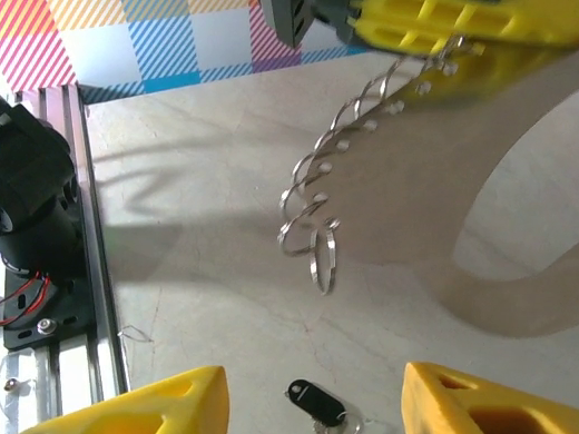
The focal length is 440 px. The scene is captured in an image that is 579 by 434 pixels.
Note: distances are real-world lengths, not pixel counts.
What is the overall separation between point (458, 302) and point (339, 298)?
0.296 meters

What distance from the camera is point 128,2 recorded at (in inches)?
23.31

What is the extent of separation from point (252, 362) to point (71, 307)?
0.166m

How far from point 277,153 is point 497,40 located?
0.428 metres

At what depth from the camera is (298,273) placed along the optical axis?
42.2 centimetres

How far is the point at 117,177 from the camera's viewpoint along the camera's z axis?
0.513 m

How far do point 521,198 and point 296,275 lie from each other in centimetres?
28.1

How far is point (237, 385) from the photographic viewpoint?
348mm

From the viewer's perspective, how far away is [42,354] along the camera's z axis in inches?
14.39

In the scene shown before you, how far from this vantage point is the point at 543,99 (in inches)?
4.64

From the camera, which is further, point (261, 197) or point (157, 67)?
point (157, 67)

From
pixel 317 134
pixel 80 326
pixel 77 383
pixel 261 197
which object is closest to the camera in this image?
pixel 77 383

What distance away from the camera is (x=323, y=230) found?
0.408 feet

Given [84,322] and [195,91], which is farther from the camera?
[195,91]

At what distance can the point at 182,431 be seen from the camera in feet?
0.215

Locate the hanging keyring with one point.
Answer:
(316, 262)

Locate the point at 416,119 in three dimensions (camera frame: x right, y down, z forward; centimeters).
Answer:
(3.7, -2.8, 12.6)

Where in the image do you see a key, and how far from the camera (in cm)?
(315,398), 33.6 cm

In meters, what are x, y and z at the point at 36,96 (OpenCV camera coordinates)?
(-0.352, -0.168, 0.622)
